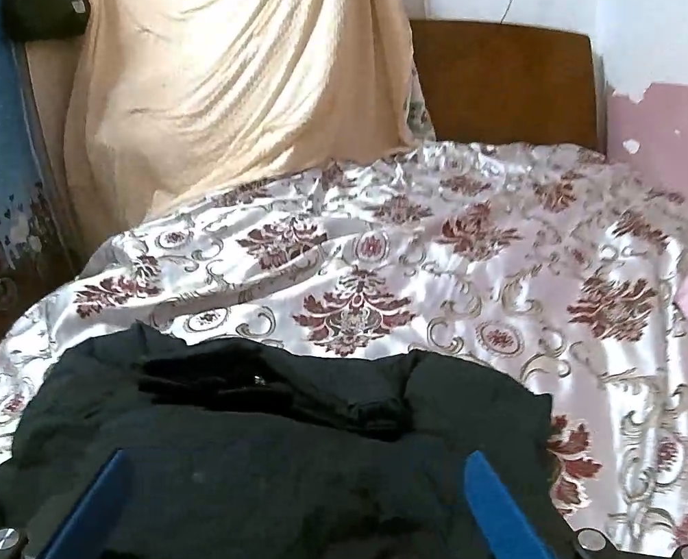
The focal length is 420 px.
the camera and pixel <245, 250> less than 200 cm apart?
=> Yes
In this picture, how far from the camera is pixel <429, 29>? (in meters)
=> 1.337
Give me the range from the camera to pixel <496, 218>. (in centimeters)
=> 78.5
